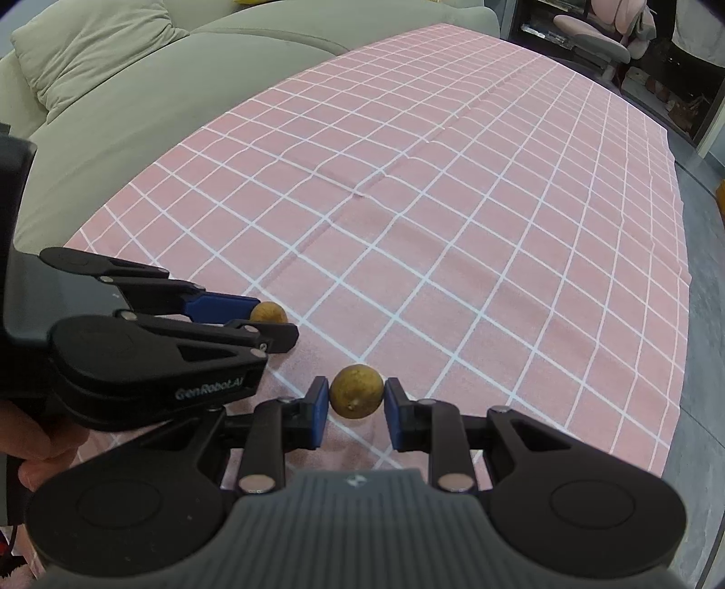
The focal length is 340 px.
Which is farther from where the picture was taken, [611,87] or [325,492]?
[611,87]

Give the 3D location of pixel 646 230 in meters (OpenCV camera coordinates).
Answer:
(0.331, -0.087, 0.278)

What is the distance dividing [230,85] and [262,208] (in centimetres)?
33.1

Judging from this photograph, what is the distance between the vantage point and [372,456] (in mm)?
184

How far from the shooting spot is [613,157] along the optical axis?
0.346 meters

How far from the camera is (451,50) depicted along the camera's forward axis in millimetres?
494

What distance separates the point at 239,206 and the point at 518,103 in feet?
1.354

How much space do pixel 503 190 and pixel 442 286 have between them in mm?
135

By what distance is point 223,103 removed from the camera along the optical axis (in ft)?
1.330

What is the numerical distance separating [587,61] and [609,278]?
2.253m

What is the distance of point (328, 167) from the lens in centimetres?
30.1

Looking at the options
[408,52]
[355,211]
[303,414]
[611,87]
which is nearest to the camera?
[303,414]

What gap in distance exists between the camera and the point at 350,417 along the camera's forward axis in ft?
0.454

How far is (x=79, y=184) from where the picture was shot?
0.318 metres

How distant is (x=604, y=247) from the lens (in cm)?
26.2

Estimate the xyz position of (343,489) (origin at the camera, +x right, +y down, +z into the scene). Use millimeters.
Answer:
(-3, 33, 55)

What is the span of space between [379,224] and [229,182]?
15.4 cm

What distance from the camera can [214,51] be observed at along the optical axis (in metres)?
0.506

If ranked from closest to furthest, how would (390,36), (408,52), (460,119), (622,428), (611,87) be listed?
(622,428)
(460,119)
(408,52)
(390,36)
(611,87)

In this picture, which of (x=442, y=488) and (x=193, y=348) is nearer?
(x=442, y=488)

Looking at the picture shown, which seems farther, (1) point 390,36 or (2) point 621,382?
(1) point 390,36

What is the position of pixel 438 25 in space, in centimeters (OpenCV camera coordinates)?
(19.7, -69.1, 60.6)

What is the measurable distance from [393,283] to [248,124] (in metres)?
0.275
